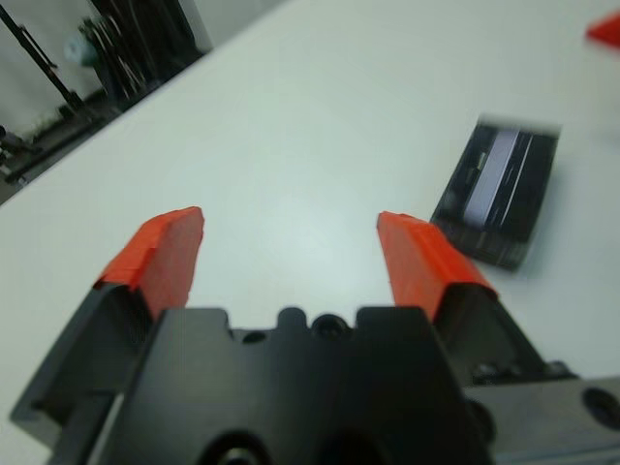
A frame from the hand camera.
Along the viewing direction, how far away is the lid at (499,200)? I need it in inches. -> 7.7 in
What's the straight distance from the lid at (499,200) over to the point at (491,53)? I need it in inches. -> 9.9 in
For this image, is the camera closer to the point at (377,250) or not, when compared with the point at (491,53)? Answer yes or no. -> Yes
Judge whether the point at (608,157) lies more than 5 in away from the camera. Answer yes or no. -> Yes
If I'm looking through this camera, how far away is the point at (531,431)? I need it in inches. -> 1.7 in
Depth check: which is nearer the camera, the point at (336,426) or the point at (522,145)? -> The point at (336,426)
